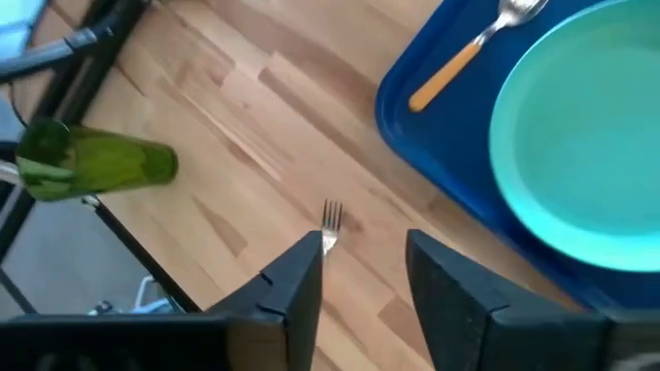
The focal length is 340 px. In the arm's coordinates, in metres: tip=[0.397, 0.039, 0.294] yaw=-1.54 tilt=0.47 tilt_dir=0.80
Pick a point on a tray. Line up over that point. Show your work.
Tray: pixel (436, 137)
Where the gripper would land: (431, 195)
Error right in the image ≈ 0.005 m
Error up in the image ≈ 0.068 m
Image right, in the arm's axes = (cos(yaw), sin(yaw)) = (cos(-1.54), sin(-1.54)) = (0.031, -1.000)
Image up, in the arm's axes = (-sin(yaw), cos(yaw)) = (1.000, 0.031)
Move = error right · image right + error up · image up = 0.005 · (0.031, -1.000) + 0.068 · (1.000, 0.031) = (0.068, -0.003) m
New position = tip + move = (0.397, 0.039) + (0.068, -0.003) = (0.465, 0.036) m
Distance to move = √(0.068² + (-0.003)²) = 0.068 m
Lined up to begin with (within 0.02 m)? 0.068 ≥ 0.02, so no
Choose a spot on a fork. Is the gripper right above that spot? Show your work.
Fork: pixel (331, 222)
Where the gripper would land: (431, 195)
Error right in the image ≈ -0.124 m
Error up in the image ≈ -0.036 m
Image right, in the arm's axes = (cos(yaw), sin(yaw)) = (cos(-1.54), sin(-1.54)) = (0.031, -1.000)
Image up, in the arm's axes = (-sin(yaw), cos(yaw)) = (1.000, 0.031)
Move = error right · image right + error up · image up = -0.124 · (0.031, -1.000) + (-0.036) · (1.000, 0.031) = (-0.040, 0.123) m
New position = tip + move = (0.397, 0.039) + (-0.040, 0.123) = (0.357, 0.162) m
Distance to move = √((-0.040)² + 0.123²) = 0.129 m
Lined up (within 0.02 m)? 0.129 ≥ 0.02, so no
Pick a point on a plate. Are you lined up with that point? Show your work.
Plate: pixel (573, 139)
Where the gripper would land: (431, 195)
Error right in the image ≈ 0.144 m
Error up in the image ≈ 0.062 m
Image right, in the arm's axes = (cos(yaw), sin(yaw)) = (cos(-1.54), sin(-1.54)) = (0.031, -1.000)
Image up, in the arm's axes = (-sin(yaw), cos(yaw)) = (1.000, 0.031)
Move = error right · image right + error up · image up = 0.144 · (0.031, -1.000) + 0.062 · (1.000, 0.031) = (0.066, -0.142) m
New position = tip + move = (0.397, 0.039) + (0.066, -0.142) = (0.463, -0.103) m
Distance to move = √(0.066² + (-0.142)²) = 0.157 m
Lined up (within 0.02 m)? 0.157 ≥ 0.02, so no
